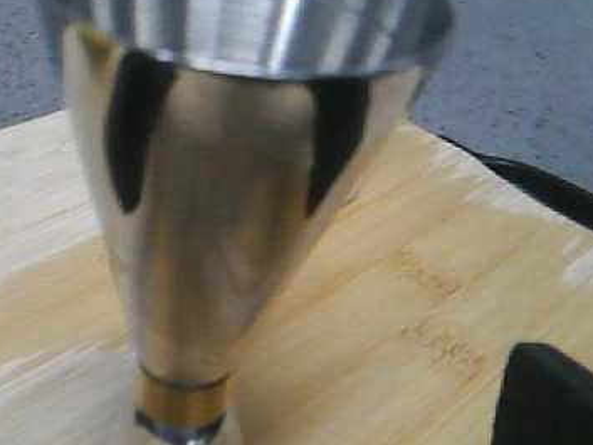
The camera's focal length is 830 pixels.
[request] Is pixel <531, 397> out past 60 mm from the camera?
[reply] Yes.
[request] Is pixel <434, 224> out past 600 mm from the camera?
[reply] No.
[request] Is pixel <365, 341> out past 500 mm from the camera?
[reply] No.
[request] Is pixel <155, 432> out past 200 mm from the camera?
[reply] No.
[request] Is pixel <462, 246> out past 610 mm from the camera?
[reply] No.
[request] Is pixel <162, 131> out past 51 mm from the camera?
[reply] Yes.
